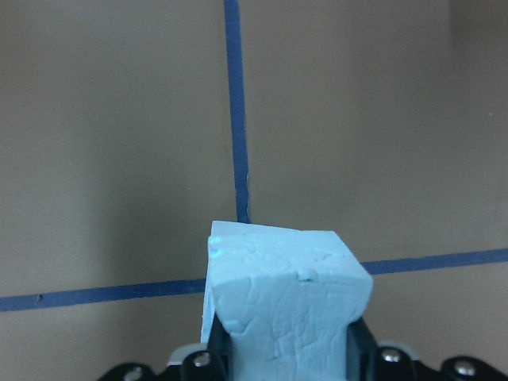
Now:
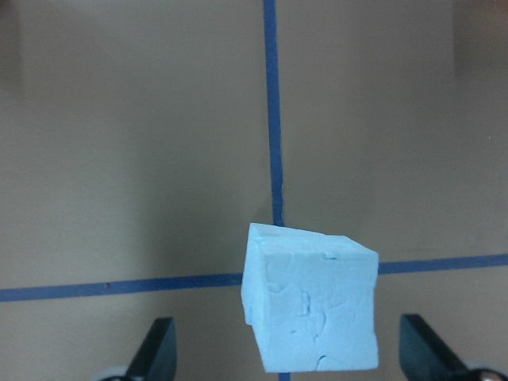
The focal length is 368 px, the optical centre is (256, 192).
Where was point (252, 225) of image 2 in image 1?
[213, 222]
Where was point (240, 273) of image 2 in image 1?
[200, 280]
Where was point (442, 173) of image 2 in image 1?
[435, 157]
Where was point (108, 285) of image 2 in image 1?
[41, 297]
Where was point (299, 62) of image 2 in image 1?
[265, 25]
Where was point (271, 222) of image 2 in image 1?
[236, 219]
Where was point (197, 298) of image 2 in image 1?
[149, 309]
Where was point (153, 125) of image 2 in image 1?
[88, 103]
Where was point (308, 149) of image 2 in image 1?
[277, 131]
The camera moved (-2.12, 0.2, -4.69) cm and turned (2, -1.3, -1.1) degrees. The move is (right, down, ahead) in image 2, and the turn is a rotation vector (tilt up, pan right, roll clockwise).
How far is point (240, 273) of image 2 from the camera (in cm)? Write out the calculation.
Same point in image 1: (200, 280)
Lens distortion: small
Corrected for the turn = (200, 280) rotated by (-2, 1.3, 1.1) degrees = (206, 292)
Shift in x = 206 - 240 = -34 px
Pixels from centre = 206 - 256 = -50 px
Depth = (focal length * move right - pixels from centre * move ahead) / shift = (368 * (-2.12) - (-50) * (-4.69)) / (-34) = (-780.16 - 234.5) / (-34) = -1014.66 / (-34) = 29.8 cm
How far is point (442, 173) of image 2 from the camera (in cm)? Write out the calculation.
Same point in image 1: (435, 157)
Lens distortion: small
Corrected for the turn = (435, 157) rotated by (-2, 1.3, 1.1) degrees = (445, 173)
Shift in x = 445 - 442 = 3 px, too small to triangulate
Depth by eye: about 30.7 cm
